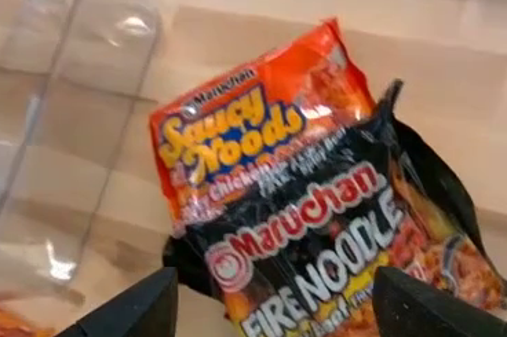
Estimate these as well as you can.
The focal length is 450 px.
gripper translation to the red packet at pixel (247, 121)	0.9 cm to the left, 1.7 cm up, 15.8 cm forward
range to the black Fire Noodle packet at pixel (358, 273) from gripper tips	9.9 cm
